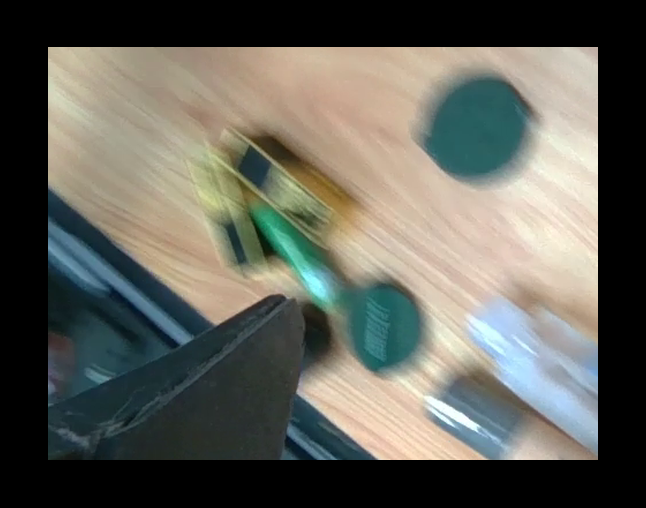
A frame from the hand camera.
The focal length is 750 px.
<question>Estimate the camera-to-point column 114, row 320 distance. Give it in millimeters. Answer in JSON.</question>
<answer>{"result_mm": 544}</answer>
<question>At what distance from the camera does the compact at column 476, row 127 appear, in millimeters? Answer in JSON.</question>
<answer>{"result_mm": 356}</answer>
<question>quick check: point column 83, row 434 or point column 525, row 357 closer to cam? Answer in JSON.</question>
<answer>{"result": "point column 83, row 434"}</answer>
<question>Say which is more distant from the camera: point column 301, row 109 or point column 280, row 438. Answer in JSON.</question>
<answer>{"result": "point column 301, row 109"}</answer>
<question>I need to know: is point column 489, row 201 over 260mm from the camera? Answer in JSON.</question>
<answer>{"result": true}</answer>
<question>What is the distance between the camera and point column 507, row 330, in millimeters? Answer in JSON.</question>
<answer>{"result_mm": 339}</answer>
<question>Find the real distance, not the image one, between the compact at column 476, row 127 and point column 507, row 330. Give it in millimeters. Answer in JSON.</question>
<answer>{"result_mm": 100}</answer>
